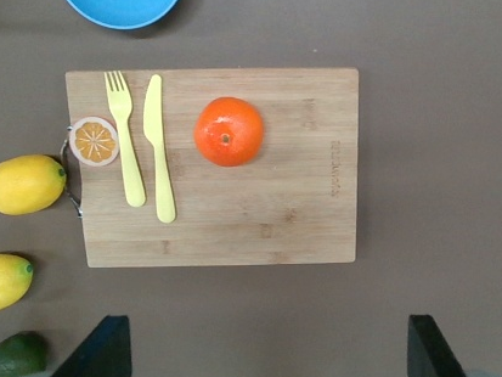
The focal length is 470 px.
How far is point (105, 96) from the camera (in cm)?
53.1
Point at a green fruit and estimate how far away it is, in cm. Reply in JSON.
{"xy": [20, 355], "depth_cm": 56.6}
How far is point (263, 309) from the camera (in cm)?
61.1
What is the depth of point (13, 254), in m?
0.582
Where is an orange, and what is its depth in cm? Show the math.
Pixel: (230, 127)
Endpoints: (228, 97), (228, 166)
Size in pixels = 166 - 97 = 69 px
Real size ~ 7.3 cm
Depth = focal length * real size / size in pixels = 470 * 7.3 / 69 = 49.7 cm
